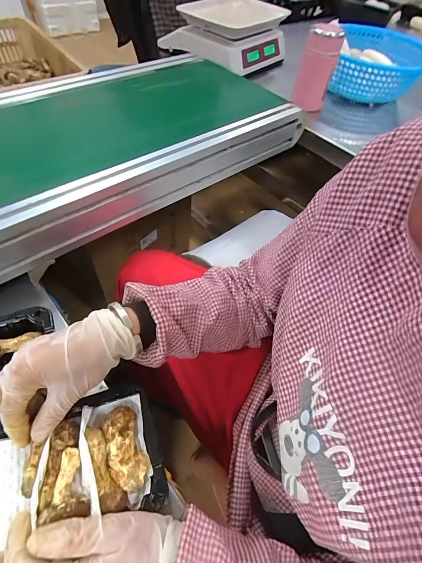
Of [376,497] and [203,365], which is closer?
[376,497]

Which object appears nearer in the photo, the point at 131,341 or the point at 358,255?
the point at 358,255

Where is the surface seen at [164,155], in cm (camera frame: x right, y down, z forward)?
(-7.2, -19.5, 46.4)

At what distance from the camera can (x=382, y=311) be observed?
0.231 m

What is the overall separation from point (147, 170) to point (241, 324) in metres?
0.261

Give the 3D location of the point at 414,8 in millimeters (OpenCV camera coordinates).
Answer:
(754, -1008, 1116)

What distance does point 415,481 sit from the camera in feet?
0.614

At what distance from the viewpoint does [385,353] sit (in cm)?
22.5

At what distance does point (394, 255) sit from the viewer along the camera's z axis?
22.7cm

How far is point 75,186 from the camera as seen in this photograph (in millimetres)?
408

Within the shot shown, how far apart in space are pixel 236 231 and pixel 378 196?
0.529 meters

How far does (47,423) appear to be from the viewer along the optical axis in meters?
0.278

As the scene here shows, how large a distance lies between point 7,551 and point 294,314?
0.292 m

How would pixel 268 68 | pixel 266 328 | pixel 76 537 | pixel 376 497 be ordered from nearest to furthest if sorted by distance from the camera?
1. pixel 376 497
2. pixel 76 537
3. pixel 266 328
4. pixel 268 68

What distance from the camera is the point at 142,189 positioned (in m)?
0.461

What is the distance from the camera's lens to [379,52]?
2.510 feet

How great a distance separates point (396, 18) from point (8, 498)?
167.3 cm

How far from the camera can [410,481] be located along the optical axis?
189 millimetres

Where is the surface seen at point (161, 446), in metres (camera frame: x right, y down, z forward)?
(-0.127, 0.427, 0.779)

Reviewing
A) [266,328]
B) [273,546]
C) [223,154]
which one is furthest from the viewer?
[223,154]

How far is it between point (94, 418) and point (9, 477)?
83 mm

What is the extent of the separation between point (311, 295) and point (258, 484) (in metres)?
0.241

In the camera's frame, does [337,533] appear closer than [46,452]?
Yes
